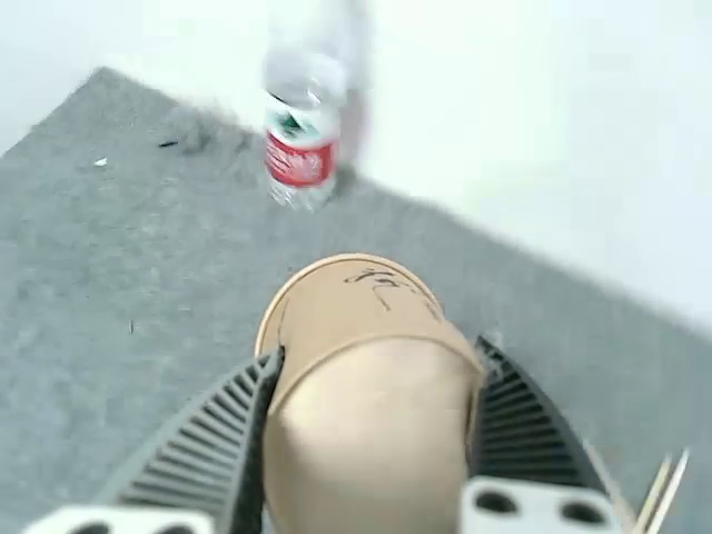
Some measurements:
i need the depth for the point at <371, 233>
About 46.2 cm.
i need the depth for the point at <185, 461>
About 8.6 cm.
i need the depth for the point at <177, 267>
About 41.8 cm.
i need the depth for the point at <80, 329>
About 38.4 cm.
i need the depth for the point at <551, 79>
About 36.1 cm.
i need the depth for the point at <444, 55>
About 38.0 cm.
